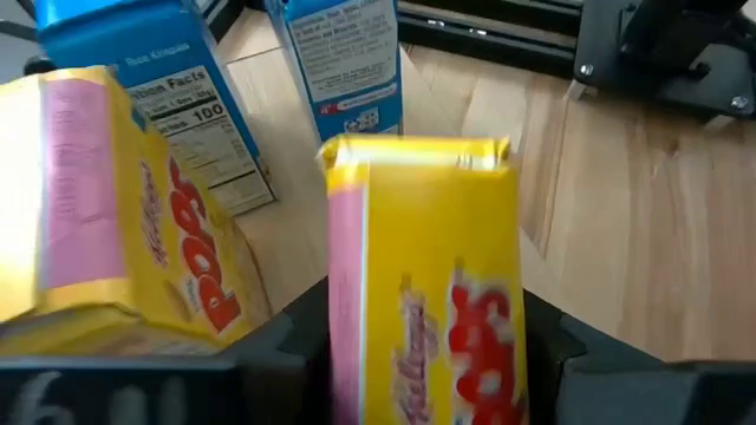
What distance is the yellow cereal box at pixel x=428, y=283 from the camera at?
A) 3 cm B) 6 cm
B

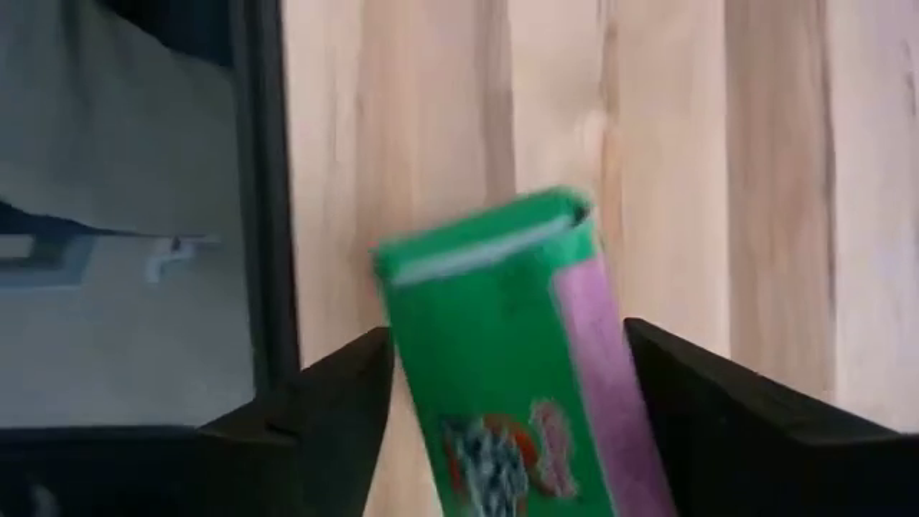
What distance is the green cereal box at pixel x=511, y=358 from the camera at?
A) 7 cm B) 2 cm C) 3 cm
A

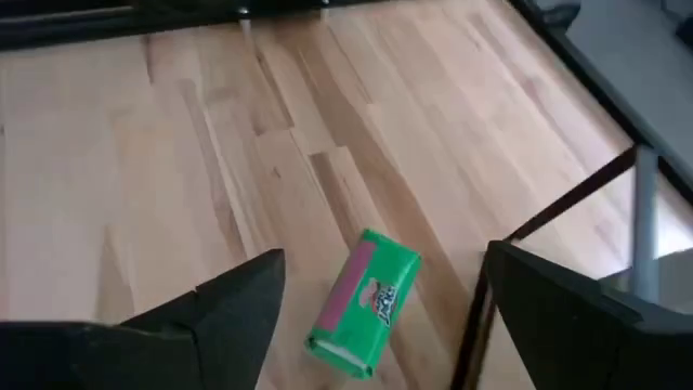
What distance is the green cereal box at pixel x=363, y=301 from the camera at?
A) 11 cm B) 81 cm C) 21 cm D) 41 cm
C

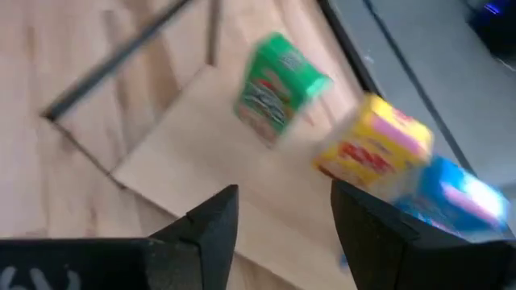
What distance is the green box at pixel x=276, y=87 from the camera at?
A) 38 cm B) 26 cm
B

